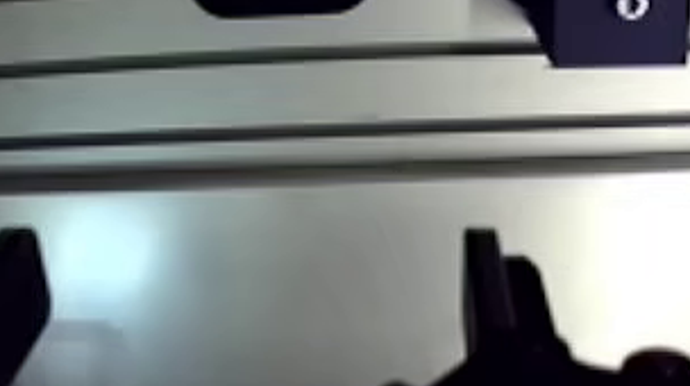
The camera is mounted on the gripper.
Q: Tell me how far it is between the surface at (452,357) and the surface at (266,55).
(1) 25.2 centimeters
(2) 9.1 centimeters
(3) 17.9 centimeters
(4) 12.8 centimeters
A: 1
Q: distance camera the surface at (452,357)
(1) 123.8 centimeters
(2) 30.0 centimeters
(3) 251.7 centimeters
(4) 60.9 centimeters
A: 4
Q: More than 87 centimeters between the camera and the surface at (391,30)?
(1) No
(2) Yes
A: 1
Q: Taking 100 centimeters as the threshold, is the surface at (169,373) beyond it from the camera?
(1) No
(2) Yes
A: 1
